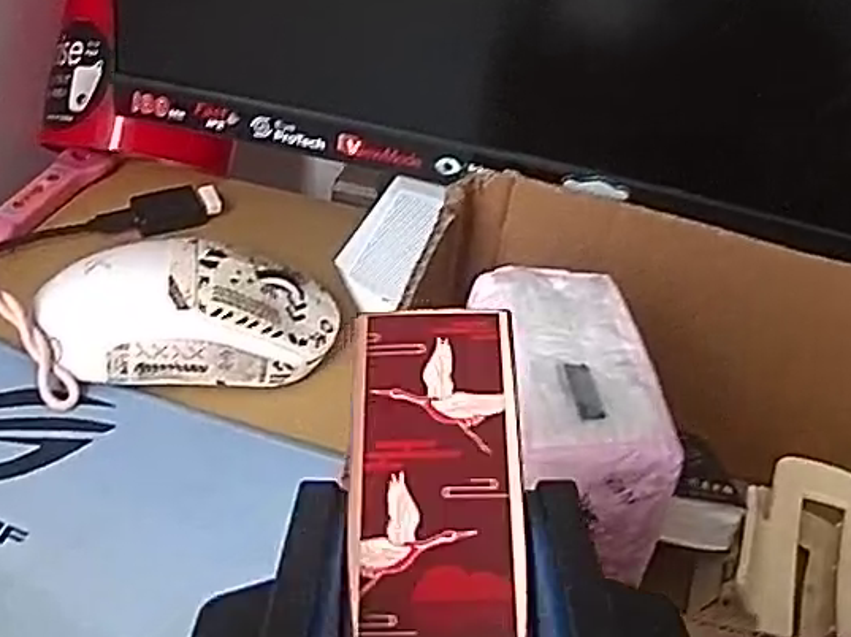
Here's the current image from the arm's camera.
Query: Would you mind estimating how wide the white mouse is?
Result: approximately 5.5 cm
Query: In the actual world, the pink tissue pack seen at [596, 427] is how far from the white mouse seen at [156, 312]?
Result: approximately 19.4 cm
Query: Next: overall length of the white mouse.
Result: approximately 11.9 cm
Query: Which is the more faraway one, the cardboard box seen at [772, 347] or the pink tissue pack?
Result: the cardboard box
